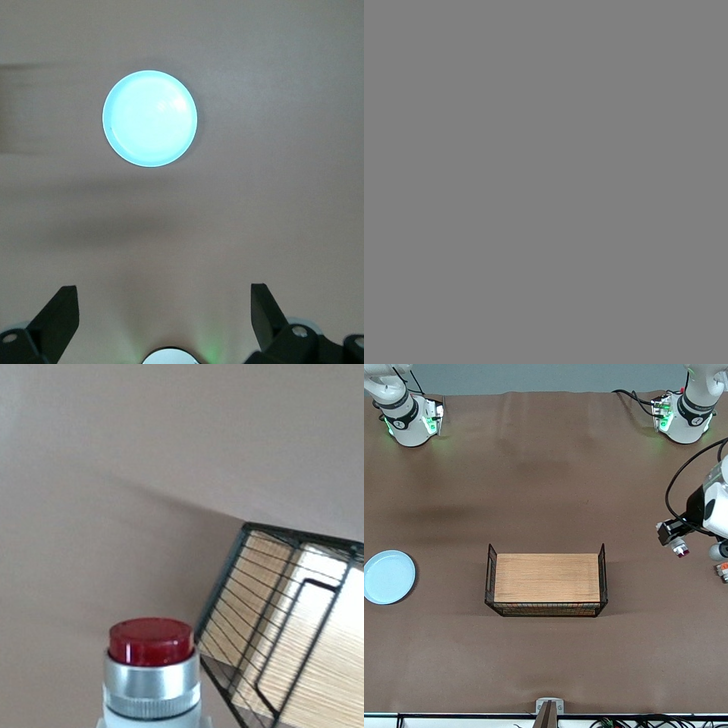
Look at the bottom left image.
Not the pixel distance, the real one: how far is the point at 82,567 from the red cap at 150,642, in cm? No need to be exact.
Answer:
Around 42 cm
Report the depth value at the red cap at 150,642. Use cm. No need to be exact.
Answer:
Around 13 cm
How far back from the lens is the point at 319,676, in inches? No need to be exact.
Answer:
Around 16 in
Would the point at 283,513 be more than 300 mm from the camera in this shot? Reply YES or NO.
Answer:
YES
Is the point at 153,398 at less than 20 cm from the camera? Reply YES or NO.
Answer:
NO
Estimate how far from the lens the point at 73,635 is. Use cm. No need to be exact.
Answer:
Around 54 cm
